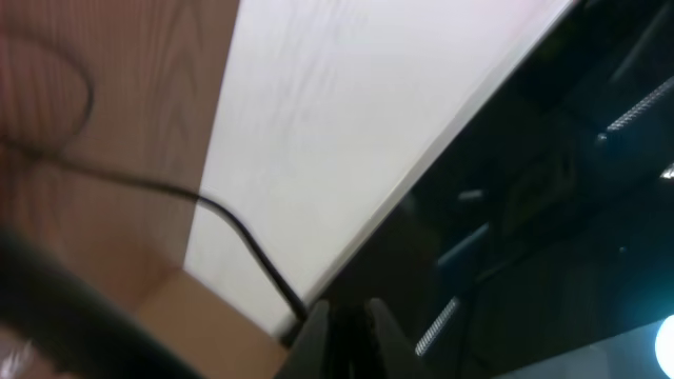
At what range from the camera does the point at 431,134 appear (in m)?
0.487

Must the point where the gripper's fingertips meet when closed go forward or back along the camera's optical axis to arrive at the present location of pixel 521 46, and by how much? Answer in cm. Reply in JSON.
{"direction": "forward", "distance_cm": 28.9}

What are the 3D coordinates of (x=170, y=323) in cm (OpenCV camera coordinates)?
(-48.7, 38.0, 96.9)

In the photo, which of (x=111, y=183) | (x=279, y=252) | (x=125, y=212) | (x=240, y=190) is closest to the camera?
(x=111, y=183)

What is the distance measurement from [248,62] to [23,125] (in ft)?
1.021

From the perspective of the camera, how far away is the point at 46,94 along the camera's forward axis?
1.150 feet

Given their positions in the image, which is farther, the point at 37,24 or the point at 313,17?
the point at 313,17

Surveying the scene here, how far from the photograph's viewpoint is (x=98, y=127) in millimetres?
439

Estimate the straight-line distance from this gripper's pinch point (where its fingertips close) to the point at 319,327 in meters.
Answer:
0.022

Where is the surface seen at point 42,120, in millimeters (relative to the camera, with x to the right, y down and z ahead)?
(-323, -76, 366)

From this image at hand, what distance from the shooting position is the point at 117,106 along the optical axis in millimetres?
443

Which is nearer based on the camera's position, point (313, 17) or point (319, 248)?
point (313, 17)

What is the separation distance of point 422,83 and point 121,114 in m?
0.407

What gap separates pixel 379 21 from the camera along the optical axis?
0.438m

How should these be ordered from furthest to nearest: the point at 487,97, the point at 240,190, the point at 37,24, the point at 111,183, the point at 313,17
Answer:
the point at 240,190
the point at 111,183
the point at 313,17
the point at 487,97
the point at 37,24

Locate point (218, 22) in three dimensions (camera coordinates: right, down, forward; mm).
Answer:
(-178, -245, 495)

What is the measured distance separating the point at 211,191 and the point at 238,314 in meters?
0.467

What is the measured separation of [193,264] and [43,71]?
2.657 ft

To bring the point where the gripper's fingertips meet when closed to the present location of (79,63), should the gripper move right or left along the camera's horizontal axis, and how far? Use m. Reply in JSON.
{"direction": "left", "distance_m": 0.275}

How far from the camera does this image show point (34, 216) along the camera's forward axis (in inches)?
17.68

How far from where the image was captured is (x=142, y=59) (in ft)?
1.395

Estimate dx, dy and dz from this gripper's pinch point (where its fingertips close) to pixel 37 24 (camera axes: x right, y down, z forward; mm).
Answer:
(-269, -182, 206)

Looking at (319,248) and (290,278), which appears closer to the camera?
(319,248)

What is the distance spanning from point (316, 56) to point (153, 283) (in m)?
0.869

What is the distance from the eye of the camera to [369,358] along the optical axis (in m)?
0.061

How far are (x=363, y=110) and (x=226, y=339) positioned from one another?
2.744ft

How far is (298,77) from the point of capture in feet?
1.755
